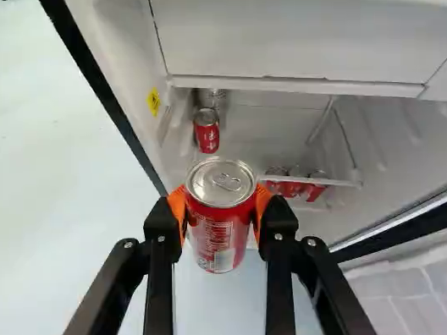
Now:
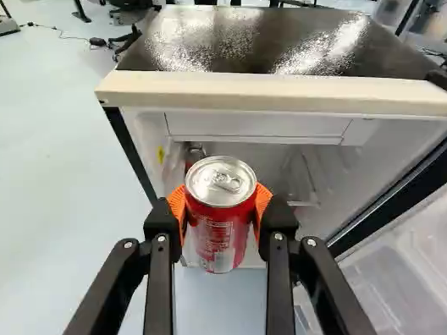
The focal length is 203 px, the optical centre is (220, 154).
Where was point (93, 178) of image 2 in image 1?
[99, 146]
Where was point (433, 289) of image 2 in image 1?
out of view
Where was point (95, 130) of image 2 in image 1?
hidden
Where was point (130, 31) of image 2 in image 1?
out of view
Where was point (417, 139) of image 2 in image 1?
out of view
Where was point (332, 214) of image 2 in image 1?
[380, 198]
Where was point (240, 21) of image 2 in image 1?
out of view
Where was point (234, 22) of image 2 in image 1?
out of view
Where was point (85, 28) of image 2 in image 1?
out of view
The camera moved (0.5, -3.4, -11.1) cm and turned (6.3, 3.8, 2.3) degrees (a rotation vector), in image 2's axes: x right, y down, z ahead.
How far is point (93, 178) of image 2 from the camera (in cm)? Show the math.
In image 1: (99, 146)
Lens distortion: small
Corrected for the turn = (99, 146) rotated by (-6.3, -3.8, -2.3) degrees = (80, 174)
Shift in x = 80 - 93 = -13 px
Pixels from centre = 80 - 220 = -140 px
Depth = (focal length × move right - pixels from centre × move ahead) / shift = (203 × 0.5 - (-140) × (-11.1)) / (-13) = (101.5 - 1554) / (-13) = -1452.5 / (-13) = 111.7 cm
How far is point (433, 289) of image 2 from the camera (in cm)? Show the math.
In image 1: out of view, so can't triangulate
Depth by eye ≈ 24.5 cm
